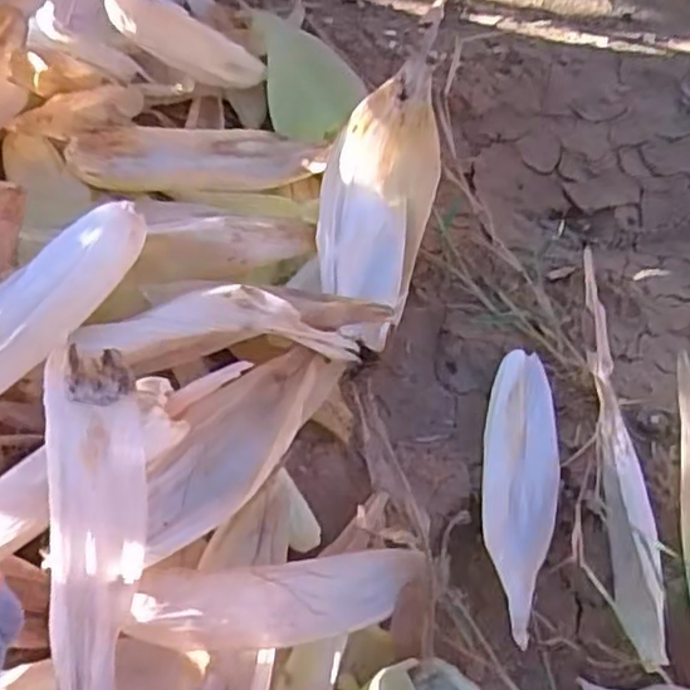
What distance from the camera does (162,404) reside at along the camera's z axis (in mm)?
488

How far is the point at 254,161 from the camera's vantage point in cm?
69.3

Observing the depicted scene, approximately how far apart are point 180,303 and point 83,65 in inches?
9.09

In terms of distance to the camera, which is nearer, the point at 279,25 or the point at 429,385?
the point at 429,385

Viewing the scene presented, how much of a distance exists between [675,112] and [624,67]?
75 mm

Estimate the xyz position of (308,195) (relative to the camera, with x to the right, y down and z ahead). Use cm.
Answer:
(-3.2, -13.2, 70.8)

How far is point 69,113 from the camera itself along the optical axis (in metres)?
0.602

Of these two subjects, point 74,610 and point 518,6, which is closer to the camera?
point 74,610

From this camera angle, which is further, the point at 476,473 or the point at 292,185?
the point at 292,185

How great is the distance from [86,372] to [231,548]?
14.7 centimetres

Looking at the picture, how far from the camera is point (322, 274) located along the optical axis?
1.947ft

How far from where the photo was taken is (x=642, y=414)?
620mm

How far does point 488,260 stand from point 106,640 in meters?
0.433

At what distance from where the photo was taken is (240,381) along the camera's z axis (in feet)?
1.718

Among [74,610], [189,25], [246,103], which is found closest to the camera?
[74,610]

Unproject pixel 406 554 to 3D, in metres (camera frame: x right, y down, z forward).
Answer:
(0.039, 0.132, 0.512)

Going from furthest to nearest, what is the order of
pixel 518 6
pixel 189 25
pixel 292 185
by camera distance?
1. pixel 518 6
2. pixel 292 185
3. pixel 189 25

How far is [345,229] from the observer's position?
1.954ft

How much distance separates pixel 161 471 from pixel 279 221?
0.688 ft

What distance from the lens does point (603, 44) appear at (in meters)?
0.862

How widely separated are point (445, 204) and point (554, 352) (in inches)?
6.83

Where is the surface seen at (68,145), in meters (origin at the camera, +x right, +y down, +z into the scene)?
(-0.211, -0.153, 0.610)

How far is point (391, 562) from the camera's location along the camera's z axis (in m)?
0.513
